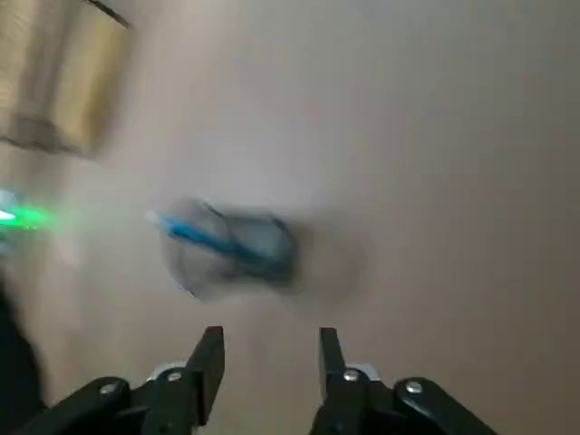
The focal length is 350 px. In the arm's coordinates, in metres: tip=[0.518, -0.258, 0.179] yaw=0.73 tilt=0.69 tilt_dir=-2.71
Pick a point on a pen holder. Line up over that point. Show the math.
Pen holder: pixel (240, 249)
Spot straight below the gripper: (414, 295)
Gap right in the image ≈ -0.173 m
Gap up in the image ≈ 0.038 m
Image right, in the arm's axes = (cos(yaw), sin(yaw)) = (cos(0.73), sin(0.73)) = (0.745, 0.667)
Image up, in the arm's axes = (-sin(yaw), cos(yaw)) = (-0.667, 0.745)
Move = gap right · image right + gap up · image up = -0.173 · (0.745, 0.667) + 0.038 · (-0.667, 0.745) = (-0.154, -0.087) m
New position = tip + move = (0.518, -0.258) + (-0.154, -0.087) = (0.364, -0.345) m
Distance to move = √((-0.154)² + (-0.087)²) = 0.177 m
Lined up to begin with (within 0.02 m)? 0.177 ≥ 0.02, so no
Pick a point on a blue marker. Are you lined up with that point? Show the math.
Blue marker: pixel (205, 238)
Spot straight below the gripper: (414, 295)
Gap right in the image ≈ -0.190 m
Gap up in the image ≈ 0.049 m
Image right, in the arm's axes = (cos(yaw), sin(yaw)) = (cos(0.73), sin(0.73)) = (0.745, 0.667)
Image up, in the arm's axes = (-sin(yaw), cos(yaw)) = (-0.667, 0.745)
Move = gap right · image right + gap up · image up = -0.190 · (0.745, 0.667) + 0.049 · (-0.667, 0.745) = (-0.174, -0.090) m
New position = tip + move = (0.518, -0.258) + (-0.174, -0.090) = (0.344, -0.348) m
Distance to move = √((-0.174)² + (-0.090)²) = 0.196 m
Lined up (within 0.02 m)? 0.196 ≥ 0.02, so no
